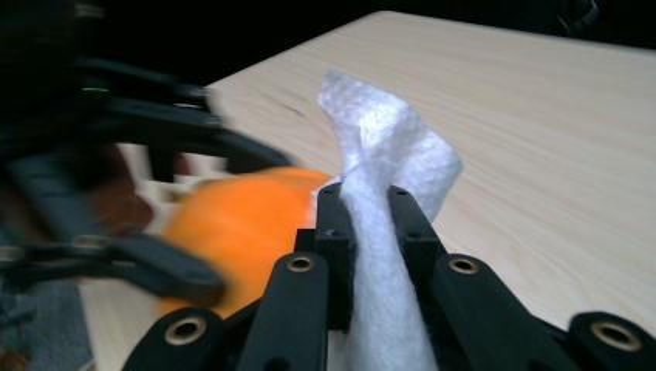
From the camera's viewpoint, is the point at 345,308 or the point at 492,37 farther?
the point at 492,37

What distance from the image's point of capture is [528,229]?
9.11 inches

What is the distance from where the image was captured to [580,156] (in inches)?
10.80

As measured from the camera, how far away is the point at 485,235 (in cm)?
23.3

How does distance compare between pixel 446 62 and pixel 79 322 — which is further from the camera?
pixel 79 322

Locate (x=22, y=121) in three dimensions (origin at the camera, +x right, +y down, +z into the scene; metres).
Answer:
(-0.117, -0.025, 0.128)

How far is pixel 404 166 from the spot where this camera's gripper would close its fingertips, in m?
0.030

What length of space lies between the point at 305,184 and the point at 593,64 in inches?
16.46

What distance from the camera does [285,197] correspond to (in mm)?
126

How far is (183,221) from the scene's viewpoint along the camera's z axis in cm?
12.5

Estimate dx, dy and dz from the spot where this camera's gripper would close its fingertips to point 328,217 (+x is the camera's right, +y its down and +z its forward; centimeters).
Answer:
(-0.9, 0.0, -2.7)

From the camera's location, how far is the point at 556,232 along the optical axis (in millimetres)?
226

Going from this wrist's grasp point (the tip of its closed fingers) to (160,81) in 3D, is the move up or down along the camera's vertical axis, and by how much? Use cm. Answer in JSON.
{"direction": "up", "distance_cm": 6.0}

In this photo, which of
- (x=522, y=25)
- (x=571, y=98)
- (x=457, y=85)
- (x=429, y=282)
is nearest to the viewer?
(x=429, y=282)

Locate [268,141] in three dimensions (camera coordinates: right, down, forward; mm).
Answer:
(-64, -49, 368)

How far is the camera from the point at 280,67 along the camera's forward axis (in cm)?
51.6

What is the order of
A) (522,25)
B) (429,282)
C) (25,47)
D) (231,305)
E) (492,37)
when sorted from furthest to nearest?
(522,25), (492,37), (25,47), (231,305), (429,282)

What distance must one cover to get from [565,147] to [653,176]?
0.060 meters

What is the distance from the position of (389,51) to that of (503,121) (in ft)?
0.757

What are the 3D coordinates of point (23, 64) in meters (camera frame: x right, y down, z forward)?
(-0.112, -0.045, 0.123)

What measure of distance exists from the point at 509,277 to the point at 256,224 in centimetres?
17.3

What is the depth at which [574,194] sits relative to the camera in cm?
24.7

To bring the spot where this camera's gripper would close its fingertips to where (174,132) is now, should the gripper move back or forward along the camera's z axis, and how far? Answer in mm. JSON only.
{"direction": "forward", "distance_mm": 41}

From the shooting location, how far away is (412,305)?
0.070m

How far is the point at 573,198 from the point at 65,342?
1312 mm

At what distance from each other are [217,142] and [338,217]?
0.093 m

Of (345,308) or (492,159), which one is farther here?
(492,159)
